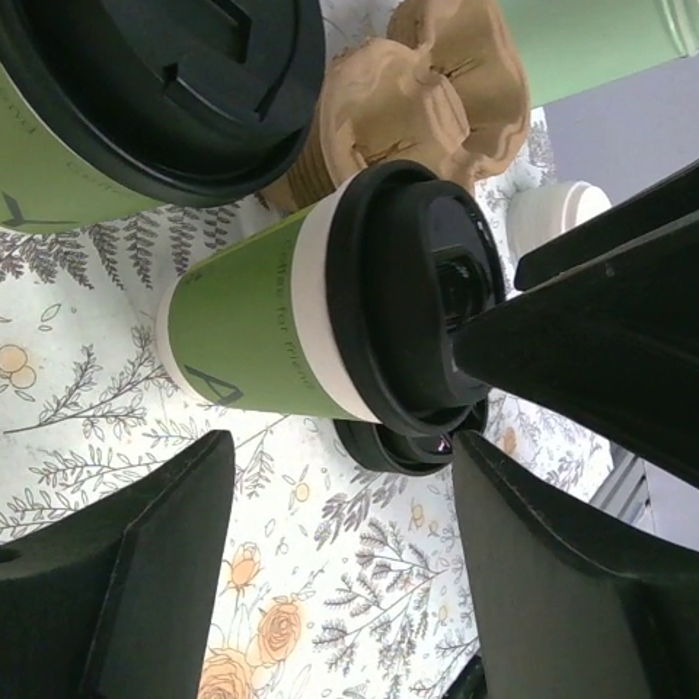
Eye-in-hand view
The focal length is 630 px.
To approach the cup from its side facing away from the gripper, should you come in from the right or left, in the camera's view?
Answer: Left.
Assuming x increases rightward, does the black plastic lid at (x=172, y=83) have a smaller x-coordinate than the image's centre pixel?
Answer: Yes.
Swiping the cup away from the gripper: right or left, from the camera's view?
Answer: Left.
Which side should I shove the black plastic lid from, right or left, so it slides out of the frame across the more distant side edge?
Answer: Left.
